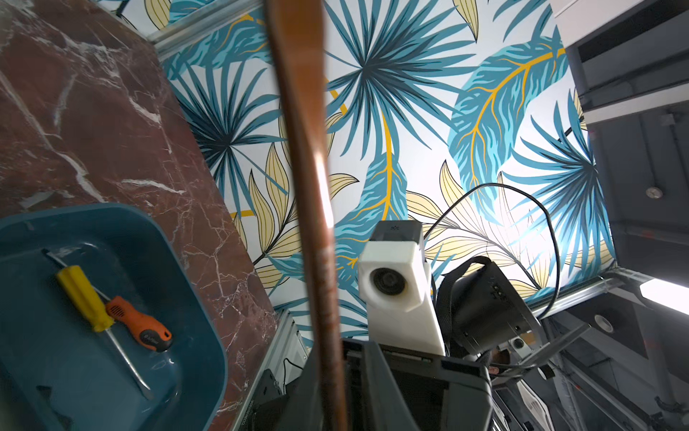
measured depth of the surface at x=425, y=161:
65cm
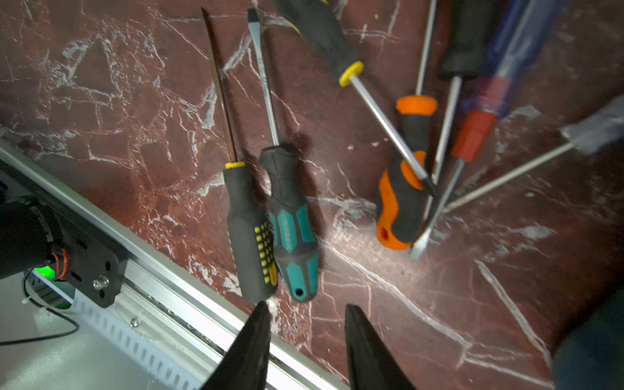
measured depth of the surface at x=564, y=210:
12cm
